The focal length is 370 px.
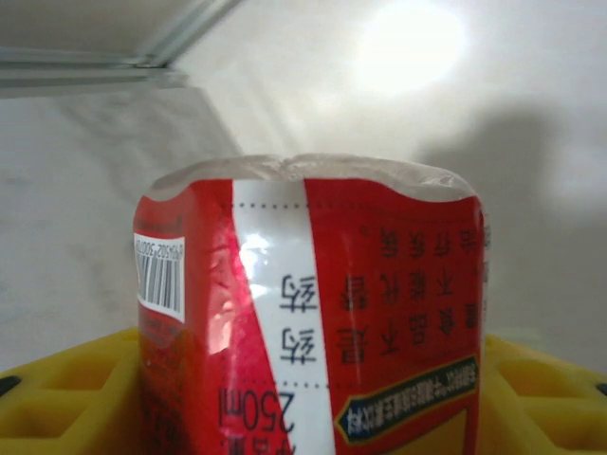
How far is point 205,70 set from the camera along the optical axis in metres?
0.577

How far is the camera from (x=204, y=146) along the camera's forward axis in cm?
53.4

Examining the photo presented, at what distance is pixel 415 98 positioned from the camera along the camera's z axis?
19.60 inches

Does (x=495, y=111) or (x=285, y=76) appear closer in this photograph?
(x=495, y=111)

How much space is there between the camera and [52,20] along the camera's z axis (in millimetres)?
391

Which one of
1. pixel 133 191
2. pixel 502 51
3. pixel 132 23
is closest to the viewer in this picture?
pixel 133 191

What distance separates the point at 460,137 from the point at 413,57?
12.4 centimetres

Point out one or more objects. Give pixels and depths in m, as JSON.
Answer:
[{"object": "red-labelled bottle", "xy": [313, 313], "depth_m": 0.050}]

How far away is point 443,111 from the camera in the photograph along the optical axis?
49.2 cm

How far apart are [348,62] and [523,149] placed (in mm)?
258

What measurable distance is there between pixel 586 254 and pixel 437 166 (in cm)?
23.3

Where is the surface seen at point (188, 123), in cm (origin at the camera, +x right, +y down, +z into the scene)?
(-16.2, -14.5, 52.6)

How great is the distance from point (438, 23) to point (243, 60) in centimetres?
27.5

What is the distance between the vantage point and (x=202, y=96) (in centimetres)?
58.5

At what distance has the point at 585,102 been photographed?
439 millimetres

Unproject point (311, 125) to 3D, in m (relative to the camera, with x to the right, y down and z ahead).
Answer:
(0.014, -0.150, 0.557)

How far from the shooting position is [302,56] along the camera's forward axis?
0.525m
